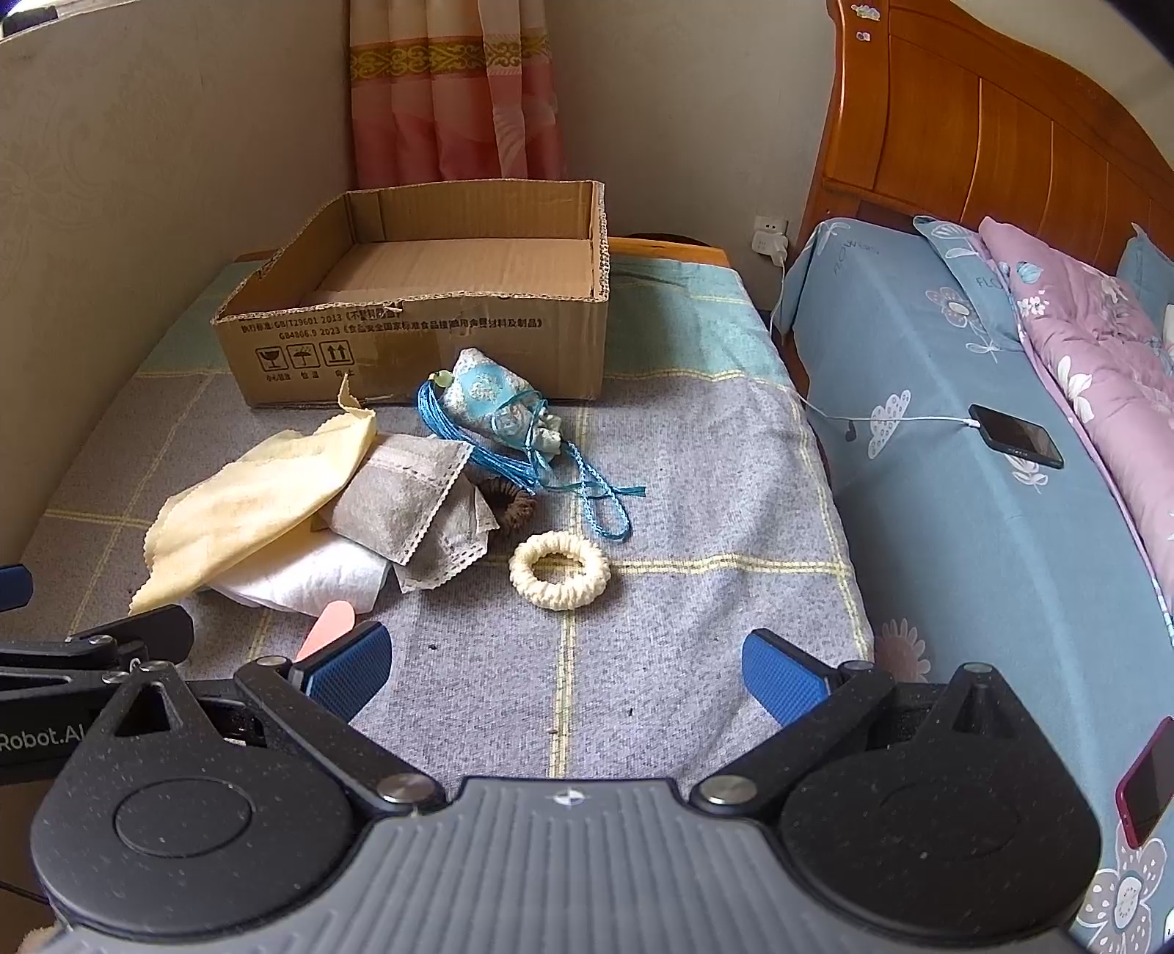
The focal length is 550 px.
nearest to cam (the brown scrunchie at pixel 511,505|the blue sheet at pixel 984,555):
brown scrunchie
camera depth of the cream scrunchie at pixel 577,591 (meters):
0.247
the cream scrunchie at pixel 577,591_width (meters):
0.047
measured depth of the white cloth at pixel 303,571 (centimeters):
23.7
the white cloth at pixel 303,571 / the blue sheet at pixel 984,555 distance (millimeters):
639
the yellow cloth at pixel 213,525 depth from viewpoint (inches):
8.9
